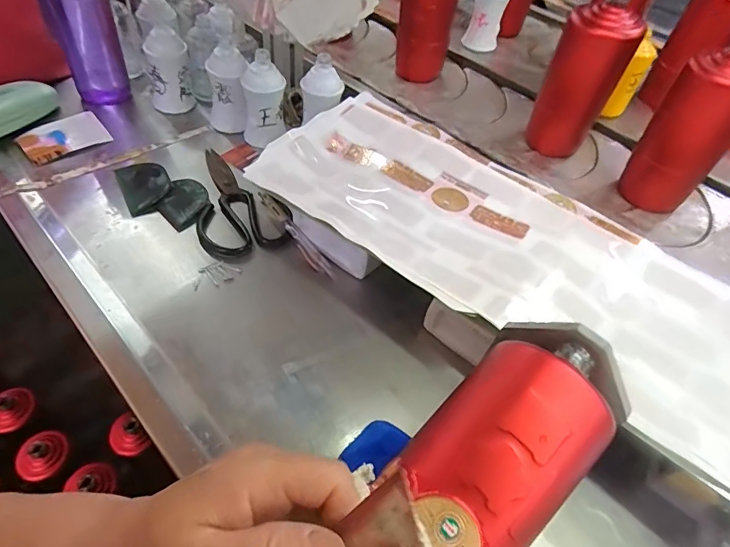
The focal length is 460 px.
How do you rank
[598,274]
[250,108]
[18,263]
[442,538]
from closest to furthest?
[442,538] → [598,274] → [250,108] → [18,263]

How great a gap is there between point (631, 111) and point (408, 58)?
340mm

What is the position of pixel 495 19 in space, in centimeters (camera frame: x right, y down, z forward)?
(21.3, -41.6, 75.7)

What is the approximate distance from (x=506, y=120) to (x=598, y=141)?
0.128 m

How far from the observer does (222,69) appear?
58.4cm

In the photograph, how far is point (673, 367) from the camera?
39.4cm

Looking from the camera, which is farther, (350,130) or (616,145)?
(616,145)

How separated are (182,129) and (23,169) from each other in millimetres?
196

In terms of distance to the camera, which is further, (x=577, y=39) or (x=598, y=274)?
(x=577, y=39)

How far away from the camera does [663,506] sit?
365 millimetres

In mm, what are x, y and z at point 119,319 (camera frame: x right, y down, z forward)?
(-226, 43, 411)

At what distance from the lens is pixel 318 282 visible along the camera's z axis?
47.3cm

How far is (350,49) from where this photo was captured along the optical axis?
791 mm

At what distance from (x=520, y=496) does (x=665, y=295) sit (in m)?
0.302

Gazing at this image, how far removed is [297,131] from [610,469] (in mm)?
458

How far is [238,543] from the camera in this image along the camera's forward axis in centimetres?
17.8

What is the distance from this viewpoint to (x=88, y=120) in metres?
0.595

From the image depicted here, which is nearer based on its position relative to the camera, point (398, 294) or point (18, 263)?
point (398, 294)

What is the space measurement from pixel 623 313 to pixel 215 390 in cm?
36.9

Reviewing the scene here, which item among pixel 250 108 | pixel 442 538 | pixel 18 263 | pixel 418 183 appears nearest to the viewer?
pixel 442 538

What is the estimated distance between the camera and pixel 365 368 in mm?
431

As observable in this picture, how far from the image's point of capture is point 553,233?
1.573 ft

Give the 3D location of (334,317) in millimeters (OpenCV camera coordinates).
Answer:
(-31, 44, 455)
